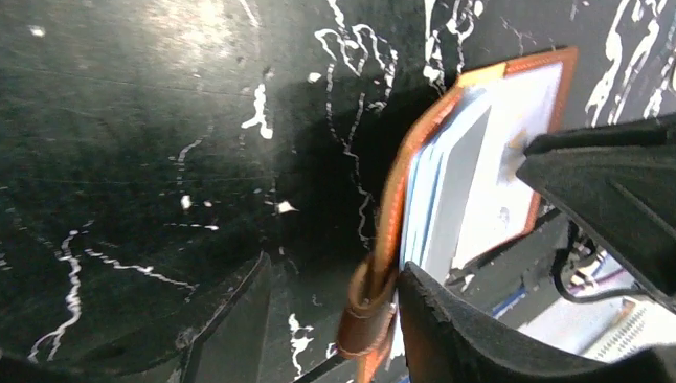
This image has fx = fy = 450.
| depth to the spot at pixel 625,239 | 188 mm |
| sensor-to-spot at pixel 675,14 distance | 280 mm |
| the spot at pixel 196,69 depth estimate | 109 mm |
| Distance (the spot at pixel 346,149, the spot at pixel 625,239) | 127 mm |
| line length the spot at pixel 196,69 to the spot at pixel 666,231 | 183 mm |
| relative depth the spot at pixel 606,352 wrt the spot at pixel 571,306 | 203 mm |
